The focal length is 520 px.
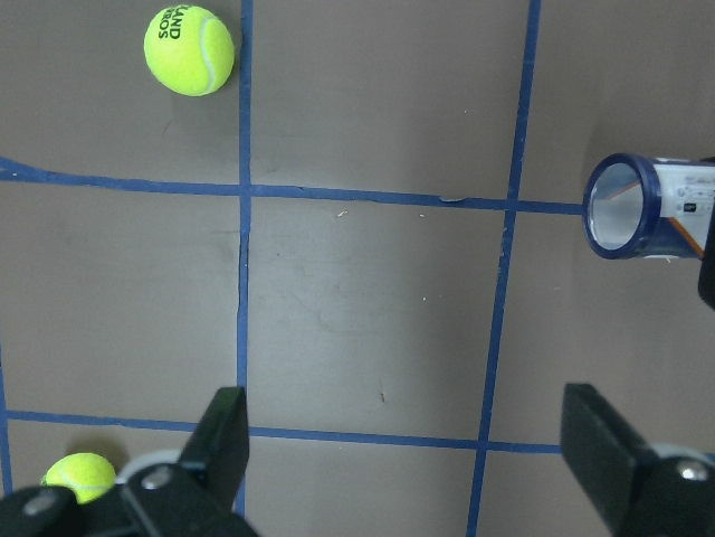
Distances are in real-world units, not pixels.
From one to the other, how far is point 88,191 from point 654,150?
0.498 metres

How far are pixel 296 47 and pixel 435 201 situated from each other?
17.6cm

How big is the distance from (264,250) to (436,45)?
0.230m

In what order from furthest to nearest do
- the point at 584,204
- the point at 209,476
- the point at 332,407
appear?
the point at 332,407 → the point at 584,204 → the point at 209,476

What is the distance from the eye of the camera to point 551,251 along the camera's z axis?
47.2 centimetres

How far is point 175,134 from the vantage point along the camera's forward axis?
45.4 cm

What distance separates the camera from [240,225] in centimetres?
47.0

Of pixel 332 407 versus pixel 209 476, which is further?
pixel 332 407

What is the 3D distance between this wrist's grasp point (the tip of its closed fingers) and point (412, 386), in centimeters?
35.2

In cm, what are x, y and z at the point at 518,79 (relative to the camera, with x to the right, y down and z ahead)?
(12.9, -15.8, 44.2)

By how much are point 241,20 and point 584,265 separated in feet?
1.202

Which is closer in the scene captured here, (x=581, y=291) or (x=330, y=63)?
(x=330, y=63)

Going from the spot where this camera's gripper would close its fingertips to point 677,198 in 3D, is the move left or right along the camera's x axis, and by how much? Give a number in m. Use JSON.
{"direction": "right", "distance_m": 0.209}

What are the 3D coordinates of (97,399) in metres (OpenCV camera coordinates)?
(-0.261, 0.130, 0.507)

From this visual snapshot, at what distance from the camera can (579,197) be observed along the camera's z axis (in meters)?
0.462

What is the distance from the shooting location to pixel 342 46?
0.437m

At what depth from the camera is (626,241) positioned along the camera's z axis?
0.397m

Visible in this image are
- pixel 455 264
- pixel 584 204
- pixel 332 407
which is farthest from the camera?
pixel 332 407

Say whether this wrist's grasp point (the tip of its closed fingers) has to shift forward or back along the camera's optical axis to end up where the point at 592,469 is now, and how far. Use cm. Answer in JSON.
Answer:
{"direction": "back", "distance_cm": 3.6}

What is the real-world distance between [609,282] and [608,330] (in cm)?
4.6

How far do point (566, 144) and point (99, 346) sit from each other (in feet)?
1.526

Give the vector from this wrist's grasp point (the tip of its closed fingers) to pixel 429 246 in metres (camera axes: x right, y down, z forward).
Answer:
(0.045, -0.057, 0.313)

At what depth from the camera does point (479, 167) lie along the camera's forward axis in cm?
45.7

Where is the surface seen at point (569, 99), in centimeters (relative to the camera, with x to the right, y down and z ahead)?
(17.2, -14.2, 44.5)

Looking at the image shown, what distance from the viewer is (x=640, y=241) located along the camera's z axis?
377 mm

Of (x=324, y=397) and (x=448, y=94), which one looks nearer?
(x=448, y=94)

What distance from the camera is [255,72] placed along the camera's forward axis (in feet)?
1.452
